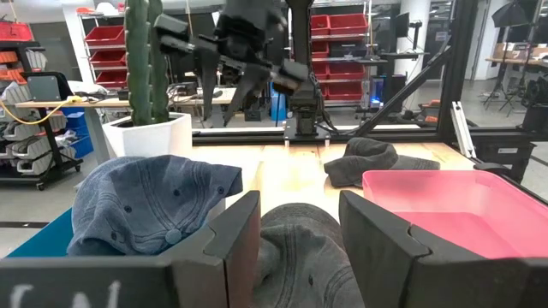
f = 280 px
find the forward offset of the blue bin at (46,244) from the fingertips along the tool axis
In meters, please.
Approx. 0.163 m.
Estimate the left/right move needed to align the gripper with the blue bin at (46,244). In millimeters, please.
My estimate is 273 mm to the left.
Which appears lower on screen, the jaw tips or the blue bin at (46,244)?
In the picture, the blue bin at (46,244) appears lower than the jaw tips.
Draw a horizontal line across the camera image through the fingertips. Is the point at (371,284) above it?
No.
